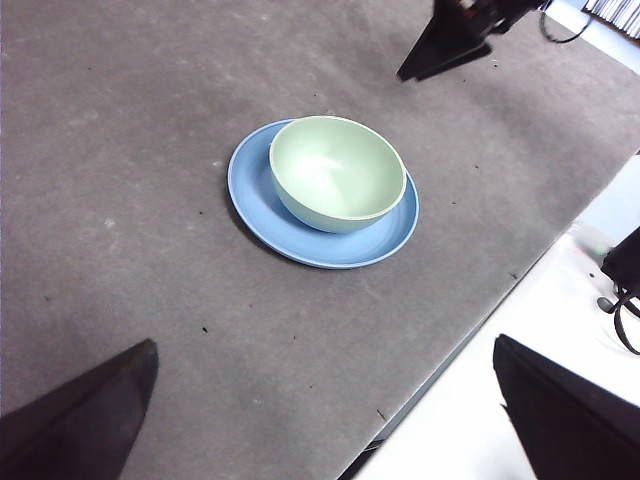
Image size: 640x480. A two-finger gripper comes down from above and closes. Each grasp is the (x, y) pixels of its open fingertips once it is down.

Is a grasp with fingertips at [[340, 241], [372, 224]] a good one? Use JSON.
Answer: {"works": false, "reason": "too_narrow"}

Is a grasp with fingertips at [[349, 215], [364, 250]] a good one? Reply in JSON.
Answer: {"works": true}

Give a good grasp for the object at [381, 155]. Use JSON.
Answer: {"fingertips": [[259, 161], [331, 187]]}

